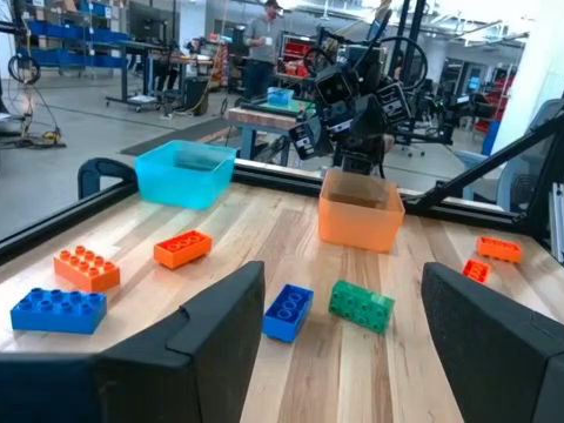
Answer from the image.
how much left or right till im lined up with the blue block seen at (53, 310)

23.4 cm left

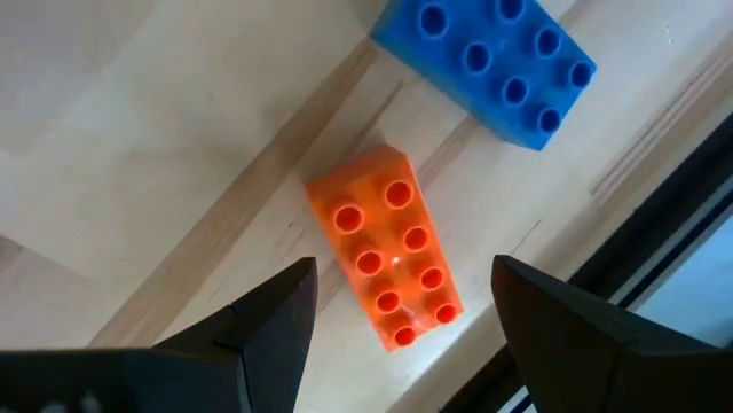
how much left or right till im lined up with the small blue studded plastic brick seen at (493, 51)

2.4 cm right

